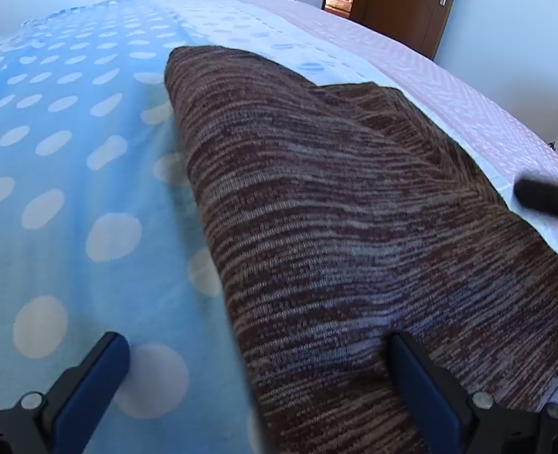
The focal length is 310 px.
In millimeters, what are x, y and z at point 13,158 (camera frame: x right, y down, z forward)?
(-194, -55, 160)

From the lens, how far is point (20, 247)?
0.117 metres

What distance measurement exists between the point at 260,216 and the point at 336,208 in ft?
0.102

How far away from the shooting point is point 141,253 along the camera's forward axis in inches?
5.02

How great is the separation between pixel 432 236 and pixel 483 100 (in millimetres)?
552

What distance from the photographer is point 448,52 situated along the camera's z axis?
1.722 metres

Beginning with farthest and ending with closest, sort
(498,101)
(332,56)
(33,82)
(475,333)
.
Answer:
(498,101) → (332,56) → (33,82) → (475,333)

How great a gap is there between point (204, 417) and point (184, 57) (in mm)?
197

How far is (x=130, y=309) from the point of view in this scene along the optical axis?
0.110 meters

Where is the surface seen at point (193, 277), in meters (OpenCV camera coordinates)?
(-0.036, 0.021, 0.124)

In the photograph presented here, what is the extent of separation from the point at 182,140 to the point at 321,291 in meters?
0.097

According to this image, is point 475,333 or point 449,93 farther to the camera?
point 449,93

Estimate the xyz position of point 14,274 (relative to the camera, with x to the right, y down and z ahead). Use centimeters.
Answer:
(-12.8, 2.1, 10.7)

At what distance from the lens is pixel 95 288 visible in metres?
0.113

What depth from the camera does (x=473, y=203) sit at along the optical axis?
160 mm

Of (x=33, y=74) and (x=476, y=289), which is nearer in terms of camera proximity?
(x=476, y=289)

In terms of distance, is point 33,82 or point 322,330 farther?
point 33,82

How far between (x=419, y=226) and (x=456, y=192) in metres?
0.052

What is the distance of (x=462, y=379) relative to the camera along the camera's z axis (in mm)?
101

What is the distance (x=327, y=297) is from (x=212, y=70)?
5.09 inches

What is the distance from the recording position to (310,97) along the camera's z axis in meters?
0.168

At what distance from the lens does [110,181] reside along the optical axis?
0.155 metres

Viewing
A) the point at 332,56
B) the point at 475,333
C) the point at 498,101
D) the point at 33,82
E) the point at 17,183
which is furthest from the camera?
the point at 498,101
